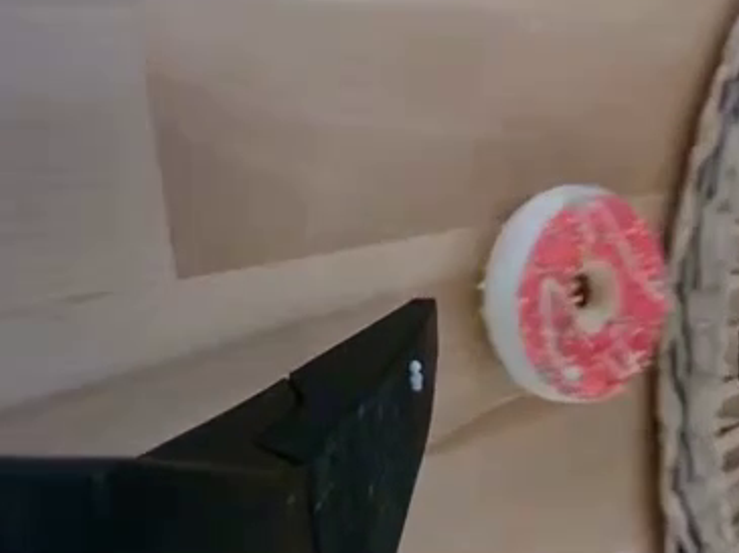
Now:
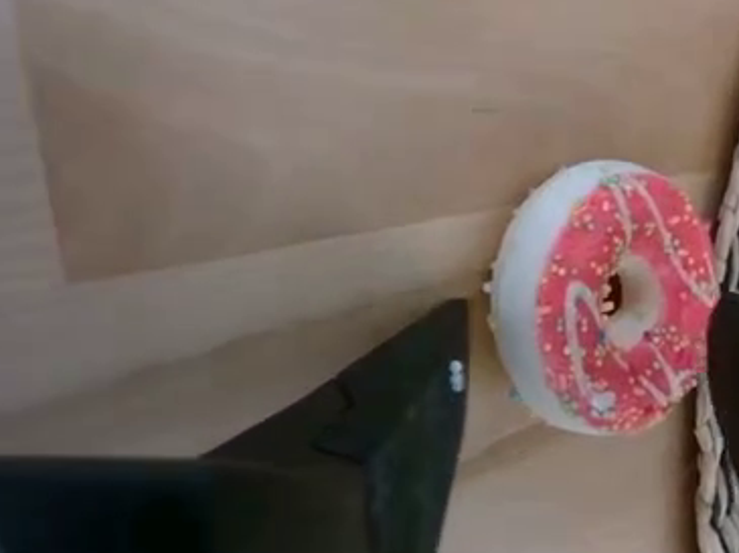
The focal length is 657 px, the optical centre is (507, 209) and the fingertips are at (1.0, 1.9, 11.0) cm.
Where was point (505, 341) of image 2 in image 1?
[494, 326]
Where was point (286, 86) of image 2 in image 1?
[326, 134]
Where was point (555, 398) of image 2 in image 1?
[533, 369]
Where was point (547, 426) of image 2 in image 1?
[528, 395]
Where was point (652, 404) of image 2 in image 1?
[613, 376]
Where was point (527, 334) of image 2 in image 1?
[511, 320]
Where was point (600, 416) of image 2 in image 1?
[569, 384]
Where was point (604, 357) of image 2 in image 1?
[573, 338]
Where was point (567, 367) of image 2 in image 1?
[543, 345]
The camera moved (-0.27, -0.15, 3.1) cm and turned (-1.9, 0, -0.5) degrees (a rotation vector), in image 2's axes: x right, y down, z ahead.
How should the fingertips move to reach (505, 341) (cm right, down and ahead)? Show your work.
Same point in image 1: (494, 326)
Lens distortion: small
With the camera's turn undone = (494, 326) rotated by (1.9, 0, 0.5) degrees = (493, 304)
Disparity in y = 304 - 341 = -37 px
Pixels from centre = 304 - 209 = 95 px
Depth = (focal length * move down - pixels from centre * move ahead) / disparity = (657 * (-0.15) - 95 * 3.1) / (-37) = (-98.55 - 294.5) / (-37) = -393.05 / (-37) = 10.6 cm
Right of the camera = (x - centre x) * depth / focal length = (505 - 507) * 10.6 / 657 = 0.0 cm
Down from the camera = (y - centre y) * depth / focal length = (341 - 209) * 10.6 / 657 = 2.1 cm
Offset = (right, down, depth) - fingertips = (0.0, 2.1, 10.6) - (1.0, 1.9, 11.0) = (-1.0, 0.2, -0.4) cm
Between the fingers? yes
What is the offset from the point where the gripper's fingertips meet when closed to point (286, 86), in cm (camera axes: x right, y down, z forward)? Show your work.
Same point in image 1: (326, 134)
Lens distortion: small
With the camera's turn undone = (326, 134) rotated by (1.9, 0, 0.5) degrees = (326, 110)
Disparity in x = 326 - 286 = 40 px
Pixels from centre = 326 - 507 = -181 px
Depth = (focal length * move right - pixels from centre * move ahead) / disparity = (657 * (-0.27) - (-181) * 3.1) / 40 = (-177.39 - (-561.1)) / 40 = 383.71 / 40 = 9.6 cm
Right of the camera = (x - centre x) * depth / focal length = (286 - 507) * 9.6 / 657 = -3.2 cm
Down from the camera = (y - centre y) * depth / focal length = (86 - 209) * 9.6 / 657 = -1.8 cm
Offset = (right, down, depth) - fingertips = (-3.2, -1.8, 9.6) - (1.0, 1.9, 11.0) = (-4.2, -3.7, -1.4) cm
Between the fingers? no
